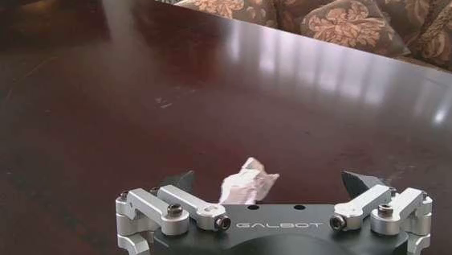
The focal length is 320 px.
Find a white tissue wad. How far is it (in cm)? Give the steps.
Pixel: (243, 187)
Endpoints: (229, 175), (262, 198)
Apparent size = √((262 − 229)² + (198 − 175)²) = 40 px
True size ≈ 2.9 cm
Depth = focal length × true size ÷ apparent size = 320 × 2.9 ÷ 40 = 23.2 cm
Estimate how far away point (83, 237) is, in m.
0.200
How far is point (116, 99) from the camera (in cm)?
32.9
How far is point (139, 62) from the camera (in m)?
0.400
